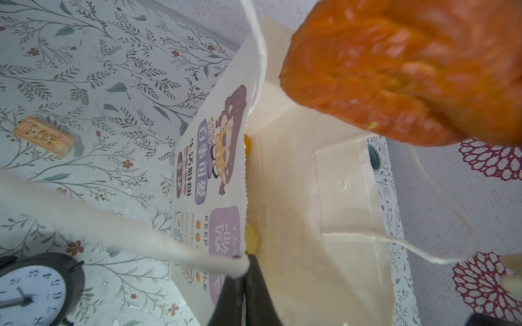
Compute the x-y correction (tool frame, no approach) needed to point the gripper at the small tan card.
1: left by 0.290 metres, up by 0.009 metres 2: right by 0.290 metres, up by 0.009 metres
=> 1
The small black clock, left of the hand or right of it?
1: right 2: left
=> 2
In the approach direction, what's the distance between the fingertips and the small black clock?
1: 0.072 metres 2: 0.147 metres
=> 1
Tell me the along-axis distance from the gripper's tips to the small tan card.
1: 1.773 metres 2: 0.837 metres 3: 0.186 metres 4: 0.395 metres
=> 3
